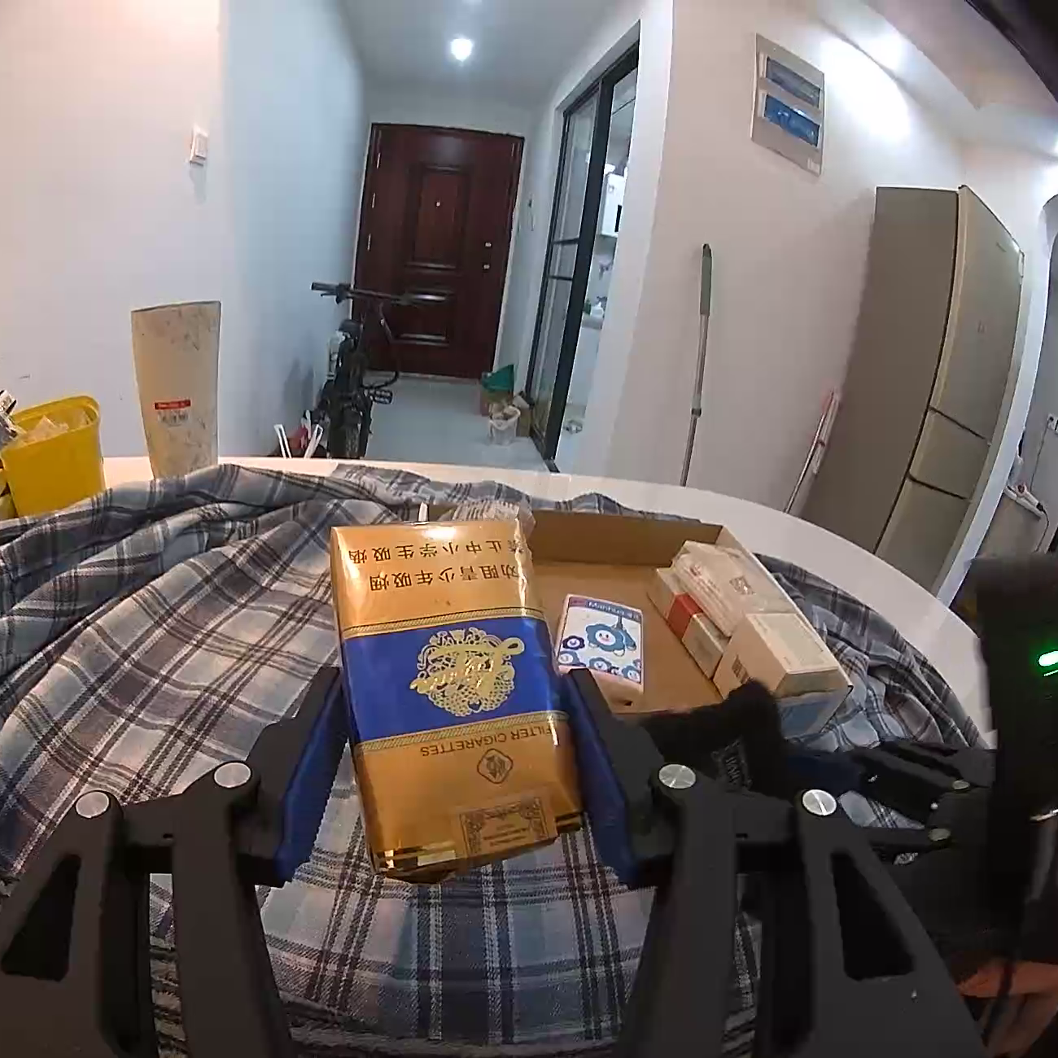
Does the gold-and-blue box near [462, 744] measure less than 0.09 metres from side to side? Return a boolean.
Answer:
True
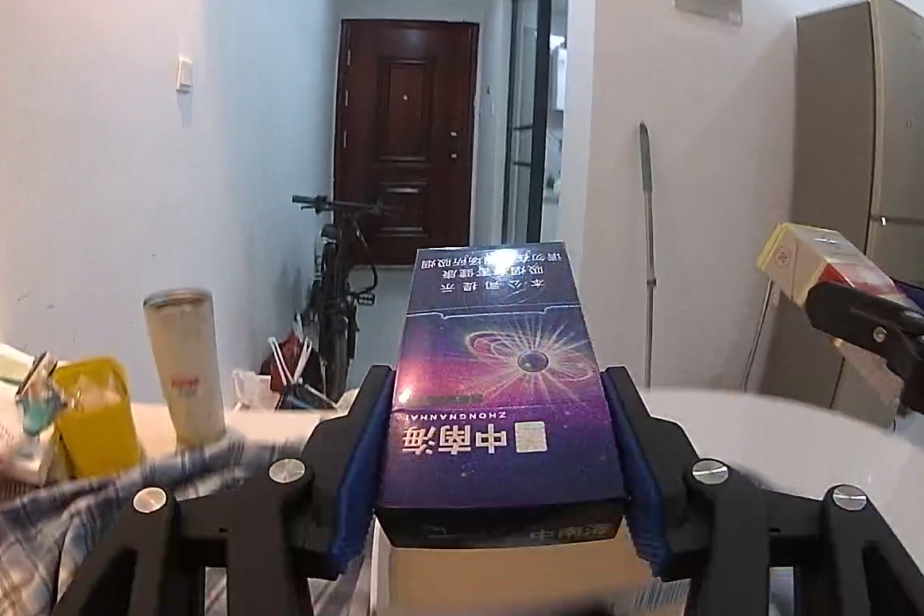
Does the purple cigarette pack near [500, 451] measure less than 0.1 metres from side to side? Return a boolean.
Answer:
True
